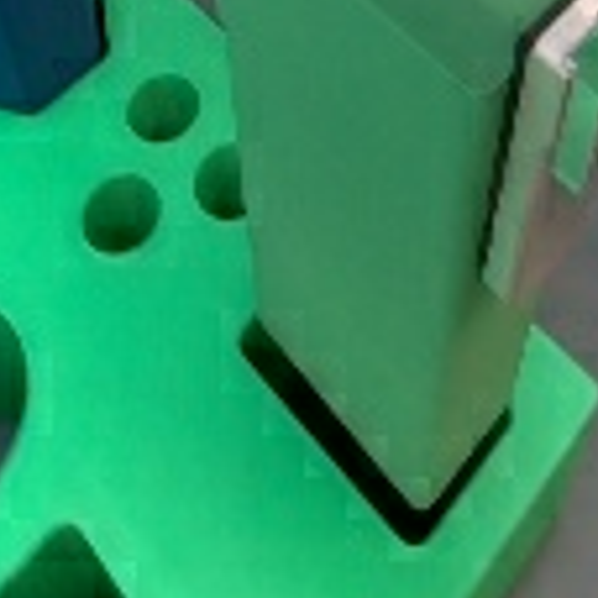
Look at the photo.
Input: In terms of depth, which comes first from the camera: the surface at <112, 165> or the surface at <427, 254>?
Output: surface at <427, 254>
Input: What's the distance to the surface at <317, 7> from the camera position in cm? Just the number.
Output: 12.3
Input: What distance is the surface at <548, 170> from the camera at in cm? Just the number.
Output: 11.1
Input: Give me the depth of the surface at <144, 590>. (Unit: cm) Just the number.
Output: 18.4
Input: The surface at <406, 558> — depth in cm? Just the number.
Output: 18.4
